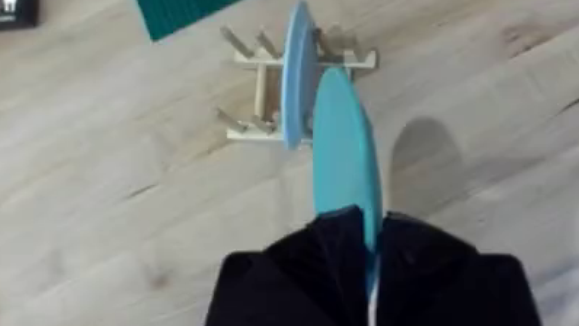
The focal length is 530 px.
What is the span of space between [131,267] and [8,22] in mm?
273

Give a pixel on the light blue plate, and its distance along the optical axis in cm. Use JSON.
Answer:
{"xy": [297, 51], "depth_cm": 37.1}

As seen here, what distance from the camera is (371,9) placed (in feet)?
1.571

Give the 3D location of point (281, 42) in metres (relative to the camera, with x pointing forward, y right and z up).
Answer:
(0.498, -0.006, 0.110)

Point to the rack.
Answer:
[275,104]

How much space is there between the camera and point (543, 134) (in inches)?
16.50

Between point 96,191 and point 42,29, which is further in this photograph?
point 42,29

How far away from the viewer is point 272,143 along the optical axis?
48.5 cm

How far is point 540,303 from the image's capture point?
39.9 centimetres

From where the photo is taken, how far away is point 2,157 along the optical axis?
56.2 cm

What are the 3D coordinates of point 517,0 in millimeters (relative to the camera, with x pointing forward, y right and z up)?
(443, 196, 141)

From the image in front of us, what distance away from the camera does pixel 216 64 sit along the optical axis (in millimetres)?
513

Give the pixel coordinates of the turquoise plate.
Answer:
(342,163)

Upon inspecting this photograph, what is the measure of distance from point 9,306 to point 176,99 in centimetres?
24.8

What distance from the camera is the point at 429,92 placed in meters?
0.452

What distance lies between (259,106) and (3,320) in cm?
31.3

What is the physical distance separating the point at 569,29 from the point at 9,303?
56.2 cm

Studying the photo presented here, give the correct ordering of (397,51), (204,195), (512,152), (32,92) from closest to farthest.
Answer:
1. (512,152)
2. (397,51)
3. (204,195)
4. (32,92)

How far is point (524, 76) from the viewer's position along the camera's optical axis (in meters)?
0.431

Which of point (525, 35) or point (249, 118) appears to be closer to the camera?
point (525, 35)
